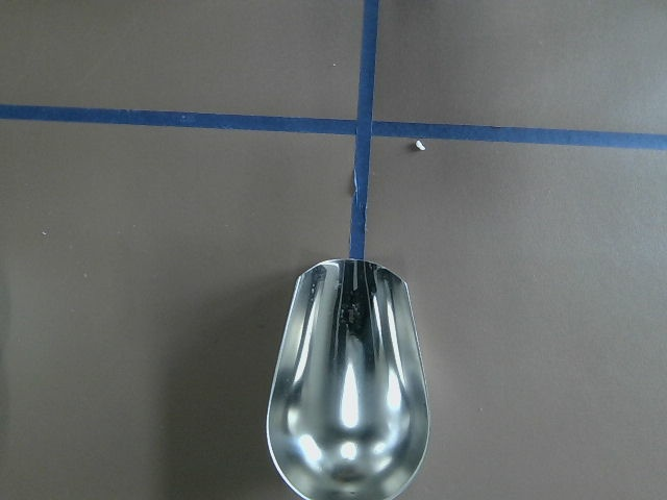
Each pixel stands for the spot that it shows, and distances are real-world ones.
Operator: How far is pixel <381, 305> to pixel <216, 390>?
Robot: 128 mm
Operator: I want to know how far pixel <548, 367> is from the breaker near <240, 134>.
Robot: no breaker in this image
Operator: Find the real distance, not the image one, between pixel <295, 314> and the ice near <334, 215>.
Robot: not in frame
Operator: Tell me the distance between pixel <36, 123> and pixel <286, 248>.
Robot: 193 mm
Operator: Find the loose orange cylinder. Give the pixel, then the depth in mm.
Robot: not visible
